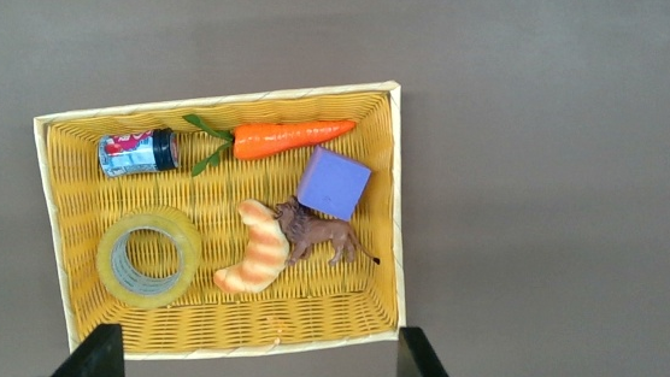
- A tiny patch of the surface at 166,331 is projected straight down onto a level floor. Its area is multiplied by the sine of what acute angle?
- 26 deg
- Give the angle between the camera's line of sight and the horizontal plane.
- 79 deg
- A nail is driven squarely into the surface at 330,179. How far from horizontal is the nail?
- 89 deg
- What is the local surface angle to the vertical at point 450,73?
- 90 deg
